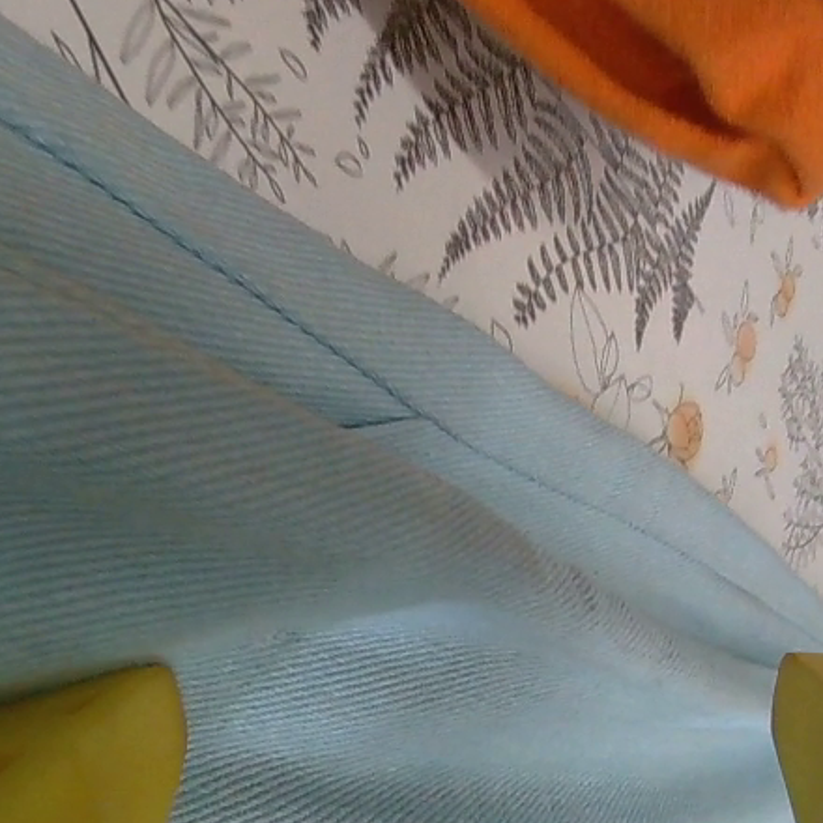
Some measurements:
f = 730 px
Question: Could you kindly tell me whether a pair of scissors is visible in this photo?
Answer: No, none is visible.

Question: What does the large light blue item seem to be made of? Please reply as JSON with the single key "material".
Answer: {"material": "woven fabric"}

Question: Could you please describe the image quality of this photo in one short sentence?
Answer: The photo is slightly soft and grainy, but the main shapes and patterns are still clear.

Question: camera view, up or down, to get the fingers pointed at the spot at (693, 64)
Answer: Up

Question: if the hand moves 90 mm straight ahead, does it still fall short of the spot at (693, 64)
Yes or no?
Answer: No

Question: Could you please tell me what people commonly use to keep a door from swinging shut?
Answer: A doorstop

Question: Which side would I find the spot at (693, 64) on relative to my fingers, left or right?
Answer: Right

